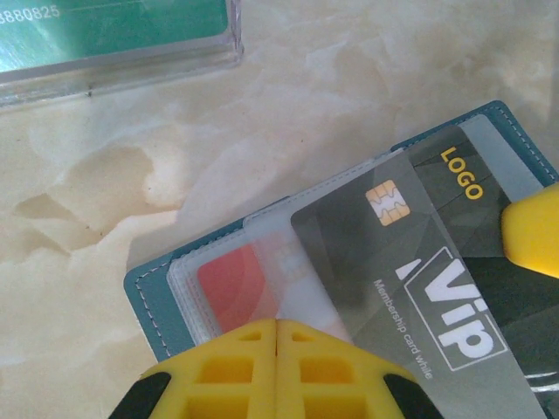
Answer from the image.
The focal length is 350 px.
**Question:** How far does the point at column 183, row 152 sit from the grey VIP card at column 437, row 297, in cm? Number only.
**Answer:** 9

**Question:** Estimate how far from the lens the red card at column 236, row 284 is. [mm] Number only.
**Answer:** 97

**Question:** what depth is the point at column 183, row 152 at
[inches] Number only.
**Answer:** 4

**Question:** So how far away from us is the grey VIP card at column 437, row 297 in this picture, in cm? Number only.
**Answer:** 9

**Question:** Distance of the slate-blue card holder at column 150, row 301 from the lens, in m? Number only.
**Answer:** 0.10

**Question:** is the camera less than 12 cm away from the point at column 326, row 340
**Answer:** yes

